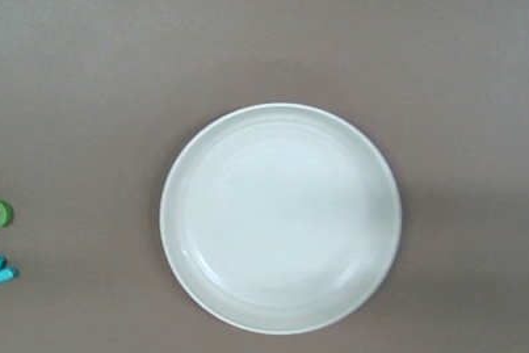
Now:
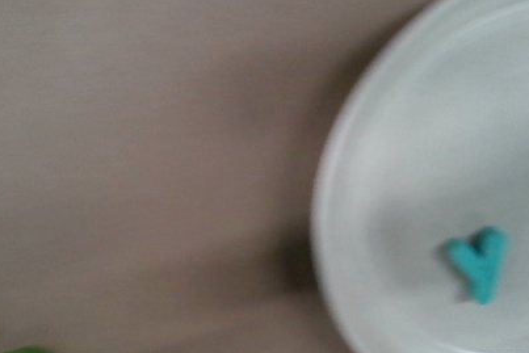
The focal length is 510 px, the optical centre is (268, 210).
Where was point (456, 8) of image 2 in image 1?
[246, 107]
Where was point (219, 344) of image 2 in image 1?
[101, 231]
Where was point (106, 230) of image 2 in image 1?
[65, 152]
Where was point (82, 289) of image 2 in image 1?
[41, 178]
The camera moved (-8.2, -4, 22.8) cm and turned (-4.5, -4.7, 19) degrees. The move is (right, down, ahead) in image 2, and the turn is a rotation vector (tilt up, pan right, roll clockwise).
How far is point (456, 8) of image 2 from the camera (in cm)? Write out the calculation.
In image 1: (246, 107)
Lens distortion: small
Without the rotation = (246, 107) rotated by (4.5, 4.7, -19) degrees = (248, 72)
Disparity in x = 248 - 456 = -208 px
Pixels from centre = 248 - 268 = -20 px
Depth = (focal length * move right - pixels from centre * move ahead) / disparity = (510 * (-8.2) - (-20) * 22.8) / (-208) = (-4182 - (-456)) / (-208) = -3726 / (-208) = 17.9 cm
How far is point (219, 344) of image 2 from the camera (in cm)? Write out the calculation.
In image 1: (101, 231)
Lens distortion: small
Without the rotation = (101, 231) rotated by (4.5, 4.7, -19) degrees = (155, 237)
Disparity in y = 237 - 344 = -107 px
Pixels from centre = 237 - 210 = 27 px
Depth = (focal length * move down - pixels from centre * move ahead) / disparity = (510 * (-4) - 27 * 22.8) / (-107) = (-2040 - 615.6) / (-107) = -2655.6 / (-107) = 24.8 cm
